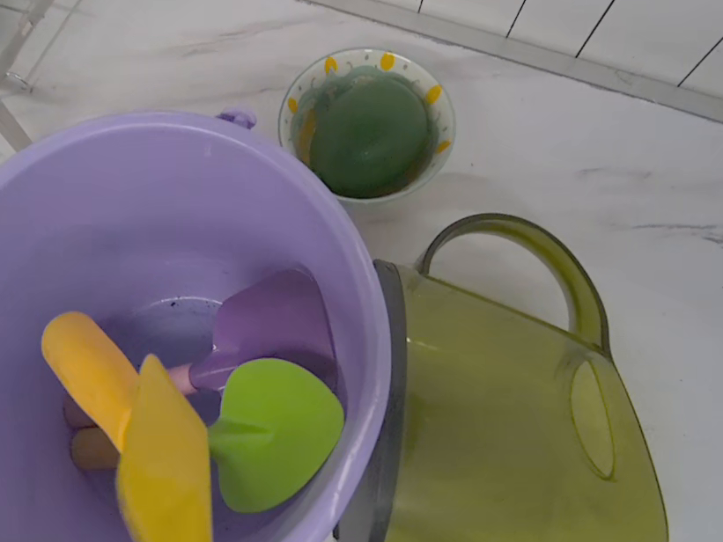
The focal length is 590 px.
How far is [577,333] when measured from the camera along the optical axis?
1.352 feet

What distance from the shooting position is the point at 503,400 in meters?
0.347

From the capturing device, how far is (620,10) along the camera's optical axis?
0.518 m

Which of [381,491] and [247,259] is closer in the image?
[381,491]

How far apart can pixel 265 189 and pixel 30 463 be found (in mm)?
189

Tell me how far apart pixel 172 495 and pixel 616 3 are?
0.520m

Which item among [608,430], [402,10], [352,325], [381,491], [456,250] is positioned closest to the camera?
[352,325]

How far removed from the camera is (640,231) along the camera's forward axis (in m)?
0.496

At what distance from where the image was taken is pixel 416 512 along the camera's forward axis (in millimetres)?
304

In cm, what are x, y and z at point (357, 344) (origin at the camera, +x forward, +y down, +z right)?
(25.5, 2.9, -0.4)

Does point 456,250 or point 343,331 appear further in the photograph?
point 456,250

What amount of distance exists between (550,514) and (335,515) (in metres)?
0.160

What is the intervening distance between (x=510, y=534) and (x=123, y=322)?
269 mm

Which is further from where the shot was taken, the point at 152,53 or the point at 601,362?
the point at 152,53

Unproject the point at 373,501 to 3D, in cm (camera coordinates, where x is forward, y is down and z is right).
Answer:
(30.0, 10.6, 0.3)

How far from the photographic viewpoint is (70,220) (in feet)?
0.965

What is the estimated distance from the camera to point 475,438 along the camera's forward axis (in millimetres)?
327

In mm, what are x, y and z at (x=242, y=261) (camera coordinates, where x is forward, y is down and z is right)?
(361, -5, -75)

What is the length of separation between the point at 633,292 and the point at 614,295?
0.044 ft

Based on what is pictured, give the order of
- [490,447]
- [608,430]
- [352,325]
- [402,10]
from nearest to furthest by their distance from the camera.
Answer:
[352,325]
[490,447]
[608,430]
[402,10]

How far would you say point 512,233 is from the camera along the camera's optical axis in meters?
0.430

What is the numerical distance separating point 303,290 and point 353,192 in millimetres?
135

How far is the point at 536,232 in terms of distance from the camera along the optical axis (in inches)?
16.64
